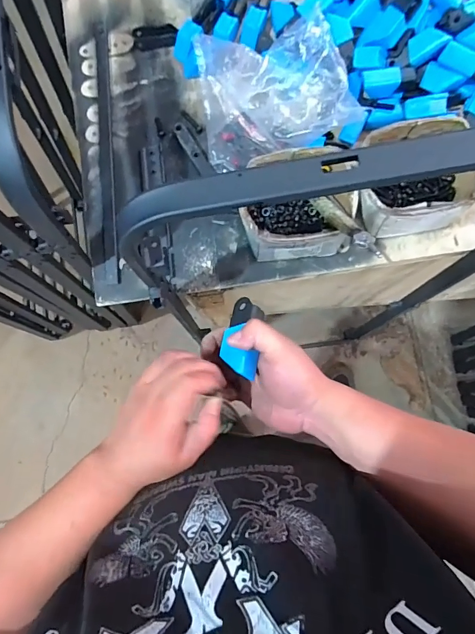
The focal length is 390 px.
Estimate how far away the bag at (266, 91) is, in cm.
58.3
